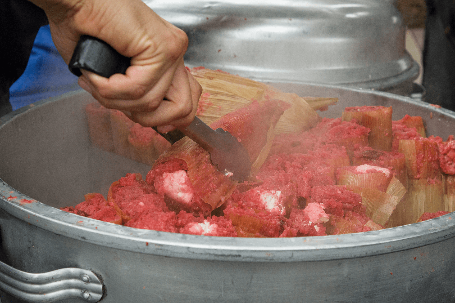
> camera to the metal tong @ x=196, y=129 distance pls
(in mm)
488 mm.
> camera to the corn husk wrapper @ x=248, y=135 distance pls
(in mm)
581 mm.
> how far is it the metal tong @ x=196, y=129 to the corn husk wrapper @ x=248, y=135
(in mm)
106 mm.
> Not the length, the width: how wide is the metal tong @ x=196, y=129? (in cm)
4.0 cm.
